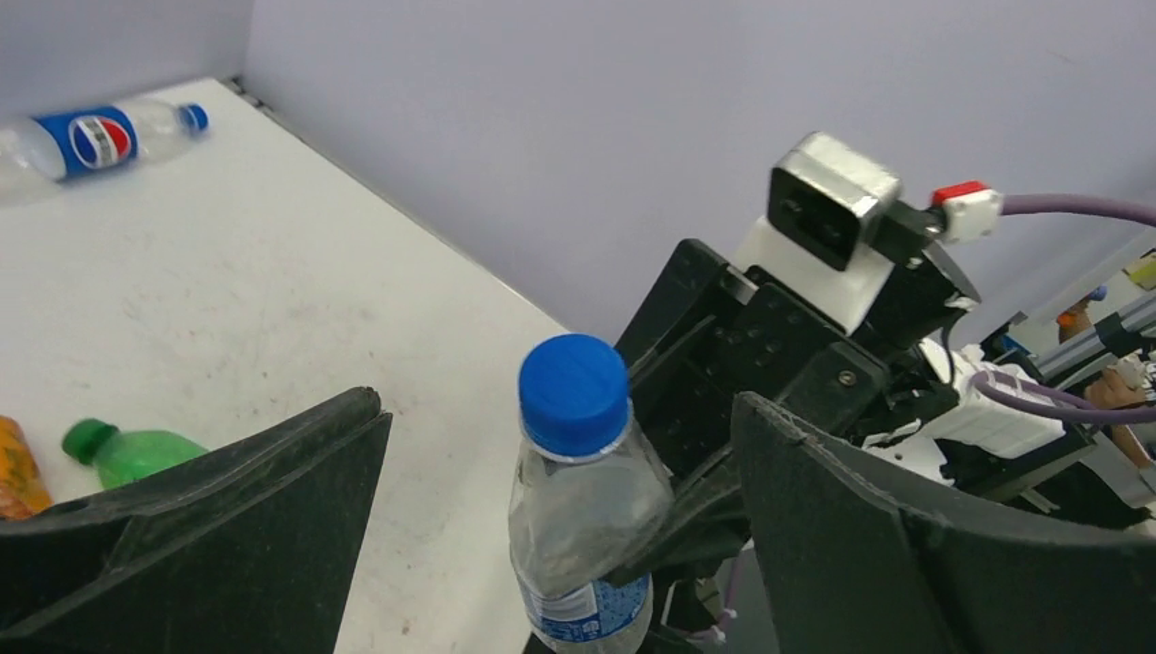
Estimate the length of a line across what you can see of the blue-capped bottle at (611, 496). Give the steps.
True span ≈ 5.5 cm
Edges: (513, 490), (672, 501)
Span in the image = √((672 - 513)² + (501 - 490)²) = 159 px
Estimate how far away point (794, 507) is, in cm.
10.6
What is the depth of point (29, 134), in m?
0.530
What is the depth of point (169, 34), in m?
0.678
